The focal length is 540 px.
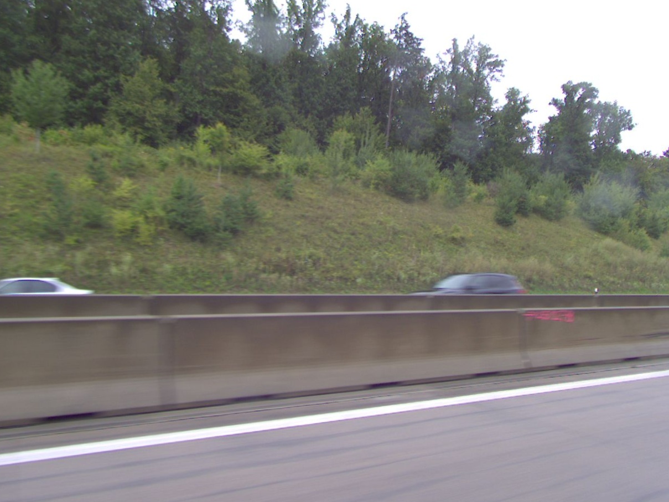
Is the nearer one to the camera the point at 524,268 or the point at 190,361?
the point at 190,361

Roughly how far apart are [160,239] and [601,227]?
5421cm

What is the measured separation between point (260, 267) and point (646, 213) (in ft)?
210

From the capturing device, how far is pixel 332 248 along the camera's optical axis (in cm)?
3721

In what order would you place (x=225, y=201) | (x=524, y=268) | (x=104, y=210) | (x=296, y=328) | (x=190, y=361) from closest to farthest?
(x=190, y=361) < (x=296, y=328) < (x=104, y=210) < (x=225, y=201) < (x=524, y=268)

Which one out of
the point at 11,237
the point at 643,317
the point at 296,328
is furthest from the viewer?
the point at 11,237

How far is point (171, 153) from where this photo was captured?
41346 millimetres

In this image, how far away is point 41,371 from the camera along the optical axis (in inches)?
218

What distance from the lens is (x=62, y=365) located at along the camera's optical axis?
18.6ft

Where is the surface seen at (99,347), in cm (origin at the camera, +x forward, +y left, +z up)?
(585, 254, -101)

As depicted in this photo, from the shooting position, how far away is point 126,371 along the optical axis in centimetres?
597

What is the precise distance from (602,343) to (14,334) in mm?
9831

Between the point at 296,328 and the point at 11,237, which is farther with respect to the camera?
the point at 11,237

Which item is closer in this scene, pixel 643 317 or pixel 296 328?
pixel 296 328

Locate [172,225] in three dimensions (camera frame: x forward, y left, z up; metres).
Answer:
(33.08, 9.80, 1.46)

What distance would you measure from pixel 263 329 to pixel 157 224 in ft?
88.8

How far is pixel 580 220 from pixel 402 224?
31491mm

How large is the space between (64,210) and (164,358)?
25.6 metres

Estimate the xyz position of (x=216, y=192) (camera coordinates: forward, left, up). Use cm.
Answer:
(3854, 830, 394)

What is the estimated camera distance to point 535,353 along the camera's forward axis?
9361 mm

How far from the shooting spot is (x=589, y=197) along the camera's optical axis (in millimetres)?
67796

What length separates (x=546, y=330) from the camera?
976cm

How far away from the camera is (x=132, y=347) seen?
6.03 meters
